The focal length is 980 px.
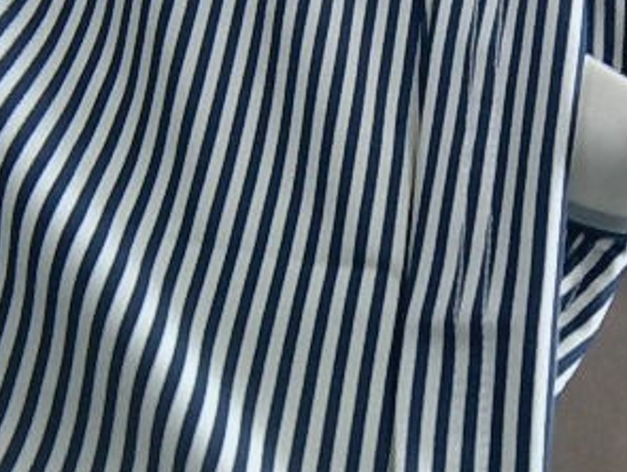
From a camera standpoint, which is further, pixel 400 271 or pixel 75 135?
pixel 75 135

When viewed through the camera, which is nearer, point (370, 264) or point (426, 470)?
point (426, 470)

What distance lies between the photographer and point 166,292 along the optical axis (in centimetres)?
23.6

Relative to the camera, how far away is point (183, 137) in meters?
0.258

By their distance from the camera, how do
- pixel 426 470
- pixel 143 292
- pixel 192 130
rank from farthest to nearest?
pixel 192 130 > pixel 143 292 > pixel 426 470

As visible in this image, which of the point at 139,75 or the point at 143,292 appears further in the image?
the point at 139,75

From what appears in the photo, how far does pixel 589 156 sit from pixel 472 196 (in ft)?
0.102

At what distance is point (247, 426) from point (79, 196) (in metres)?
0.073

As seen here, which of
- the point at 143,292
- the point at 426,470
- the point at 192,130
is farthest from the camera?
the point at 192,130

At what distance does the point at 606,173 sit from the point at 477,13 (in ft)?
0.189

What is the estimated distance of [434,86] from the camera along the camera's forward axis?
0.257m

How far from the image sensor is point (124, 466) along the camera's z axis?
0.215 metres

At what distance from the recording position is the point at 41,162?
252mm

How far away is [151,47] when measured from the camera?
0.271 m

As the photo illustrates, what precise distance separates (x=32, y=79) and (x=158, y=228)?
0.185 feet

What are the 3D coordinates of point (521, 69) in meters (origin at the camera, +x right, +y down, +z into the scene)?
(0.053, -0.043, 0.252)

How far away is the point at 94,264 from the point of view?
0.778ft

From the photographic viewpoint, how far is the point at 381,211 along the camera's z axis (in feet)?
0.798

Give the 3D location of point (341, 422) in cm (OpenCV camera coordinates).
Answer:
(0.6, 4.2, 21.9)

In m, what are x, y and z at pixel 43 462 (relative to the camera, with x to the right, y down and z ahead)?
(-0.059, 0.050, 0.219)

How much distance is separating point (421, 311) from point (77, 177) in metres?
0.092

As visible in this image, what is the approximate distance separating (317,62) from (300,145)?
2.6 centimetres

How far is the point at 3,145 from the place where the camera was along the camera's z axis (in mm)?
254
